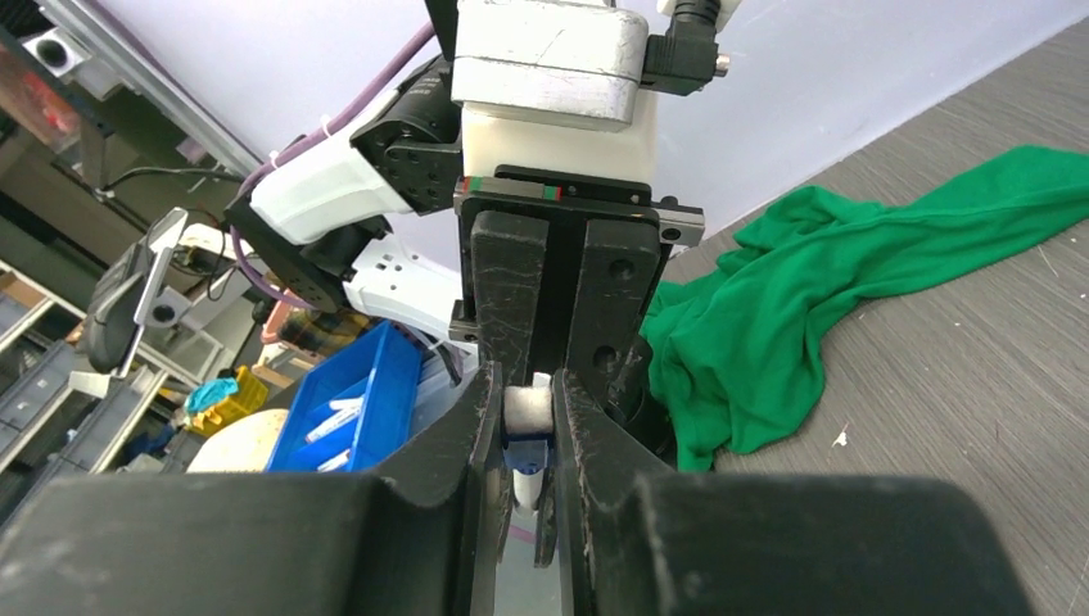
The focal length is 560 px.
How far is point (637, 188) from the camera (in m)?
0.187
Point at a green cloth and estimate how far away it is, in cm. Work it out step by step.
Position in the image: (834, 250)
Endpoints: (664, 402), (1024, 146)
Size in the image = √((1024 − 664)² + (402 − 146)²) = 442 px
Actual size ≈ 37.1 cm
Distance from the camera = focal length × actual size / size in the image = 560 × 37.1 / 442 = 47.0 cm
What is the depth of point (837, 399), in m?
0.430
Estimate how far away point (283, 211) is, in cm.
37.6
